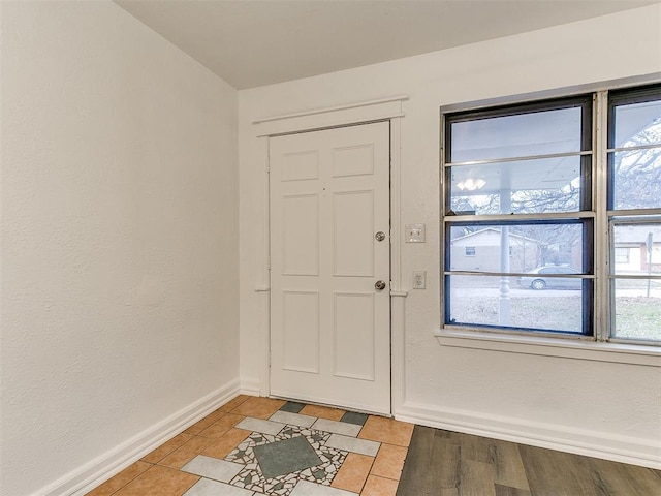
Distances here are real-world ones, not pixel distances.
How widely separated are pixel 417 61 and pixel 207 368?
2632 millimetres

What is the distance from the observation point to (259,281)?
280 cm

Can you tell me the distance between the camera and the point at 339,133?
2547 mm

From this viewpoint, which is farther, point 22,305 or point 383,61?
point 383,61

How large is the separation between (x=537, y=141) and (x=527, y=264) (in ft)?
2.59

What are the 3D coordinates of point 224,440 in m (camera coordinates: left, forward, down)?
(0.66, 2.14, 1.20)

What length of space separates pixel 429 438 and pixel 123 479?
1.73 metres

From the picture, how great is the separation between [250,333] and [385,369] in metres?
1.15

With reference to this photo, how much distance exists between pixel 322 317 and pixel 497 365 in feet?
4.00

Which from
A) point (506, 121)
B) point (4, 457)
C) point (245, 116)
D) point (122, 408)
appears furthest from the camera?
point (245, 116)

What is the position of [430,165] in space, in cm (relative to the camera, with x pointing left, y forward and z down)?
(-67, 232, -56)

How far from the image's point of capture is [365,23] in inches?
79.4

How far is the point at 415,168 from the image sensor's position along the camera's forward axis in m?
2.36

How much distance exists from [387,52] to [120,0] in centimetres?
157

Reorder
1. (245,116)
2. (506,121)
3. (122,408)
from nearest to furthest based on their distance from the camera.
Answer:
(122,408) < (506,121) < (245,116)

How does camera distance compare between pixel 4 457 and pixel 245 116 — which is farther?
pixel 245 116

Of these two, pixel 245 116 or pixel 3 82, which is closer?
pixel 3 82

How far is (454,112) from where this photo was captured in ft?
7.69

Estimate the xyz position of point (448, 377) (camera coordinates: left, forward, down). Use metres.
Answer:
(-0.79, 2.29, 0.87)

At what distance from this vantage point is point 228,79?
2.68m

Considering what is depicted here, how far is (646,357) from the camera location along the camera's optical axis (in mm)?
1885

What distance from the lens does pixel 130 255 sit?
1956mm

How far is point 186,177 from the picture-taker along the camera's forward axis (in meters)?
2.35
